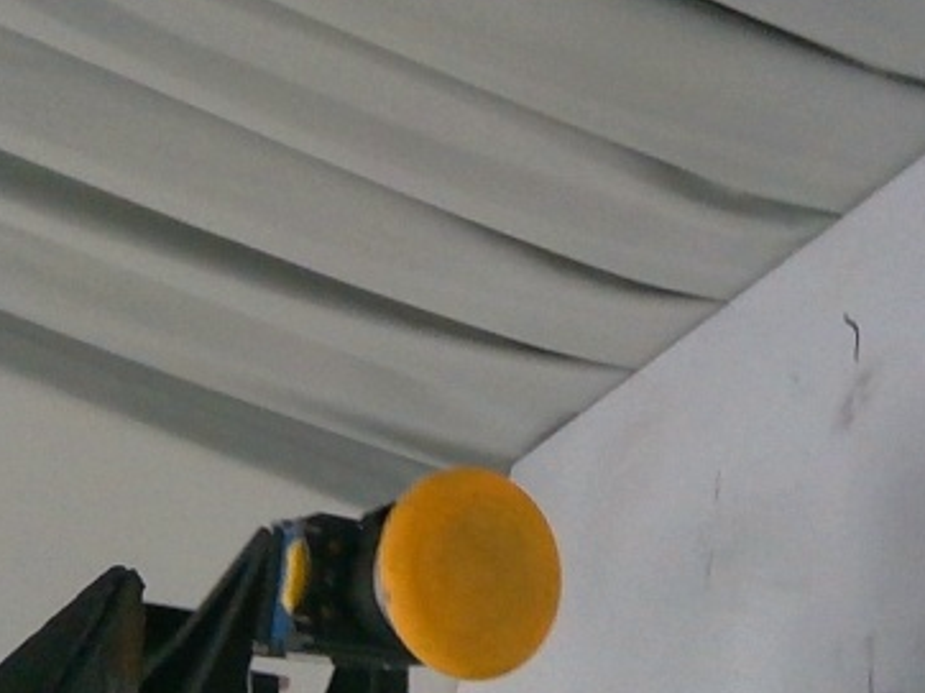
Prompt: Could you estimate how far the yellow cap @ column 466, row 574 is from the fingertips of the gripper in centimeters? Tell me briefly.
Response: Approximately 9.7 cm.

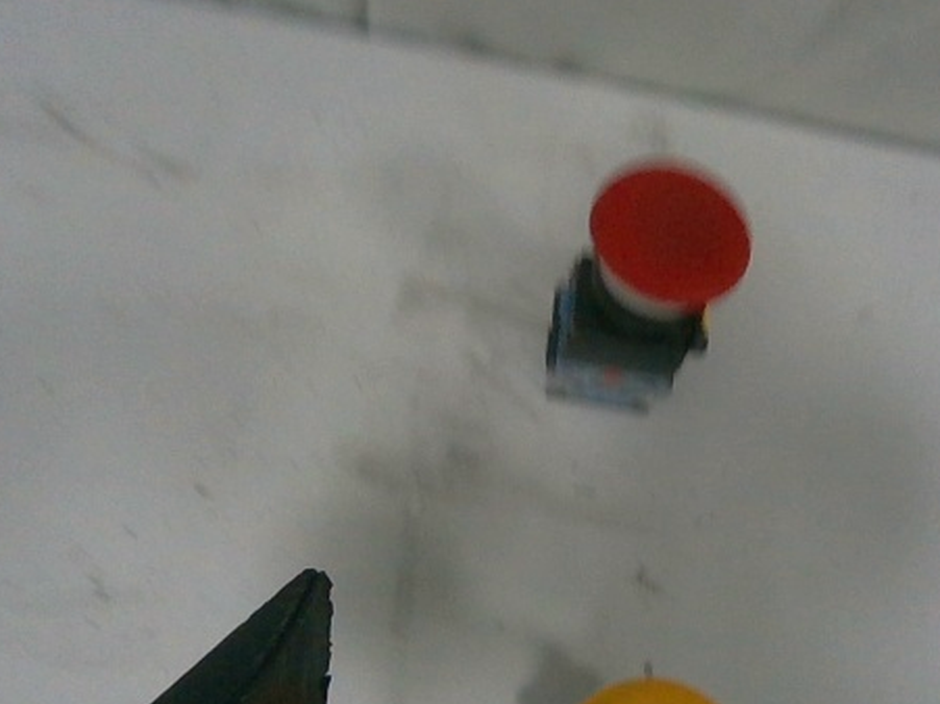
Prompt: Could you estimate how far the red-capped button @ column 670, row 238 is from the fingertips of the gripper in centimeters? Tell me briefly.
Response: Approximately 10.2 cm.

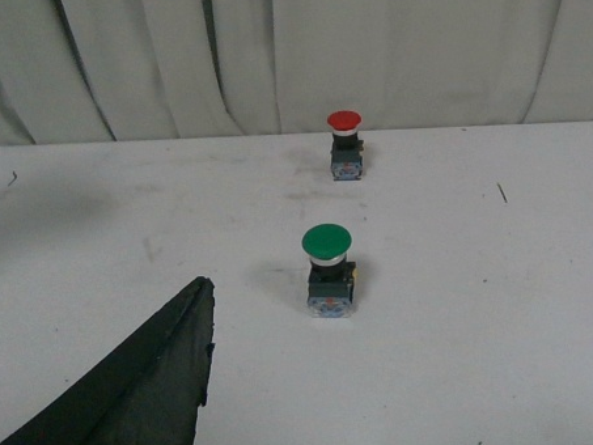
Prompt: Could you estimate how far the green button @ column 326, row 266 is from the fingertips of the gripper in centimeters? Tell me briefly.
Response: Approximately 30.2 cm.

